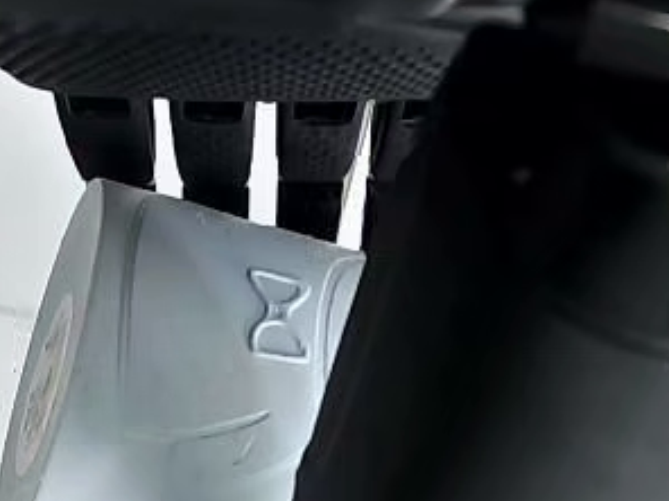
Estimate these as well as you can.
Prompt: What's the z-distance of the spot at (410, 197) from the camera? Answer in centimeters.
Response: Estimated at 5.2cm.

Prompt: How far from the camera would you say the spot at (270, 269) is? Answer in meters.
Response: That's 0.110m.

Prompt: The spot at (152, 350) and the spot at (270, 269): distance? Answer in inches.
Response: Best guess: 1.0in.

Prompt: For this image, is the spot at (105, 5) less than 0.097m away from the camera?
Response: Yes.

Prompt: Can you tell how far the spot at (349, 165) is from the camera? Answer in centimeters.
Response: The spot at (349, 165) sits about 13.1cm away.

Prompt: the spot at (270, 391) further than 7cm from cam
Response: Yes.

